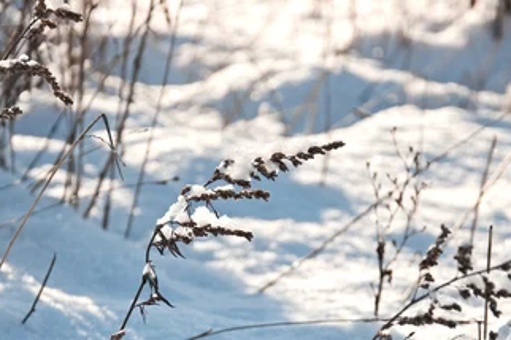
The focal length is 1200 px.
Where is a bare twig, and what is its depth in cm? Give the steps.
Pixel: (40, 291)
Edge pixels: (24, 323), (54, 253)
Span in pixels = sqrt((54 - 24)^2 + (323 - 253)^2) = 76 px
True span: about 9.7 cm
Distance = focal length * true span / span in pixels = 1200 * 9.7 / 76 = 153.2 cm
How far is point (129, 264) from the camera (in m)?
1.86
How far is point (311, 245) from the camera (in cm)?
205.5
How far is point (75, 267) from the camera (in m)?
1.81
